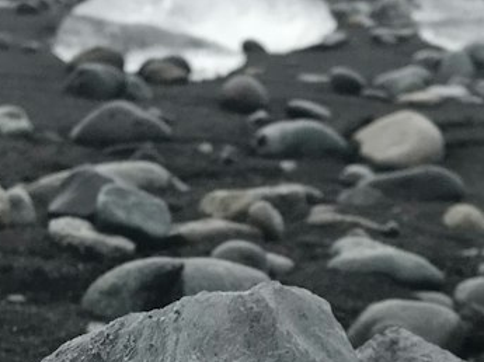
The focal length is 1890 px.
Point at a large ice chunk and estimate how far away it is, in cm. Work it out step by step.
Location: (204, 11)
Edges: (62, 27), (324, 0)
Apparent span = sqrt((324 - 62)^2 + (27 - 0)^2) = 263 px
Real span ≈ 52.2 cm
Depth = focal length * real span / apparent span = 1890 * 52.2 / 263 = 375.1 cm
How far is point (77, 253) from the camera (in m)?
2.220
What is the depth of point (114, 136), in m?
2.767
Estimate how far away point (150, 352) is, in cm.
160.8
